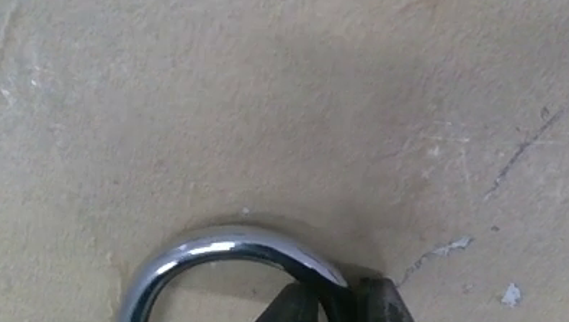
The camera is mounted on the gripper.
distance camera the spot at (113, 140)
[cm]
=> 13.5 centimeters
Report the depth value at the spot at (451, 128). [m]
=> 0.128 meters
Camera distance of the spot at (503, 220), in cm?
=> 13.6 centimeters
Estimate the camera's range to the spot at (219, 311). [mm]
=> 153 millimeters
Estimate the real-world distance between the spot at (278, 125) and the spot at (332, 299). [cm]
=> 4.3 centimeters
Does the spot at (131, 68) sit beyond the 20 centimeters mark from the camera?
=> Nope
